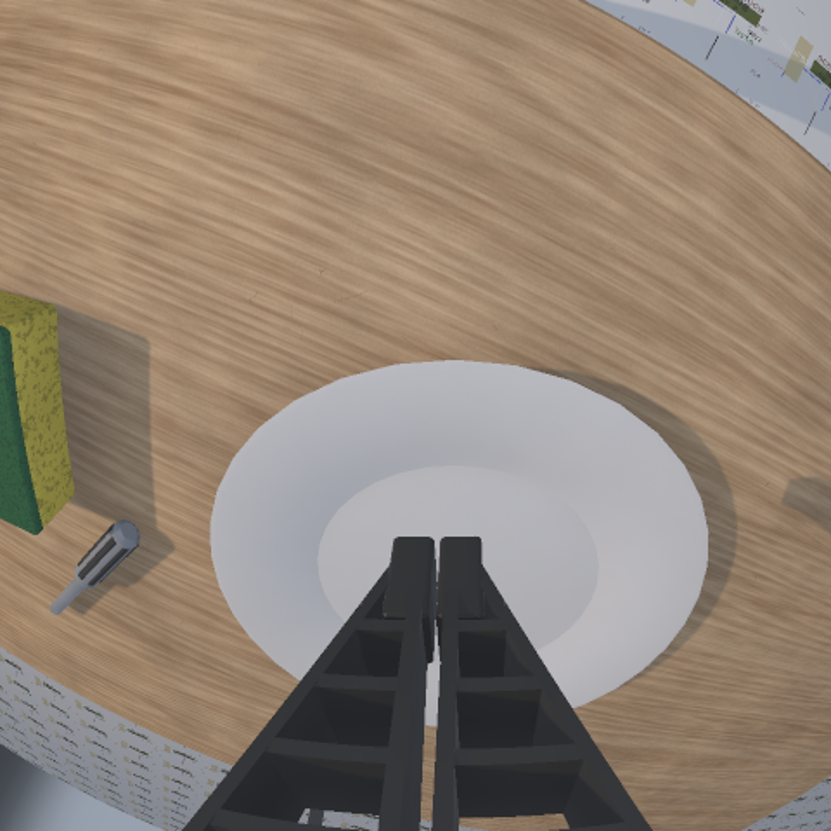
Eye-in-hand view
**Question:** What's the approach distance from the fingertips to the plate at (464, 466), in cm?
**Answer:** 9.9

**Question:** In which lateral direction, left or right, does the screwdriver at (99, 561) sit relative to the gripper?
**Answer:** left

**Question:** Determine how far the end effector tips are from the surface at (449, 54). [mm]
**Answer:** 149

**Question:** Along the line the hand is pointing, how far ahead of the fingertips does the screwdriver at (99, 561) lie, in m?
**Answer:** 0.089

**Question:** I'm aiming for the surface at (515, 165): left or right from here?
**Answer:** right

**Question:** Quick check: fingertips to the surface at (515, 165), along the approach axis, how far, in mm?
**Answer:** 104

